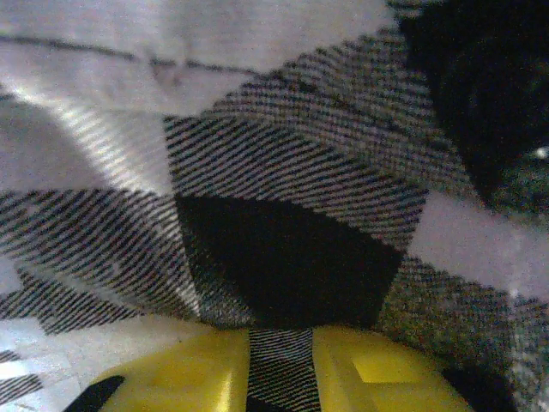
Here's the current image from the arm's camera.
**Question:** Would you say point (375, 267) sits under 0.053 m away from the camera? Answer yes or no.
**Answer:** no

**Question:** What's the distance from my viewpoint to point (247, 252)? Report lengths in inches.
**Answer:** about 2.9 in

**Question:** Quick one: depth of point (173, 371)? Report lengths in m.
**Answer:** about 0.069 m

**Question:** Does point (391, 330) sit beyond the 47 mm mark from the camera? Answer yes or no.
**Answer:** yes

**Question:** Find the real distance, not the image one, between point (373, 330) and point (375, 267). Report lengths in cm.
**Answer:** about 2.1 cm

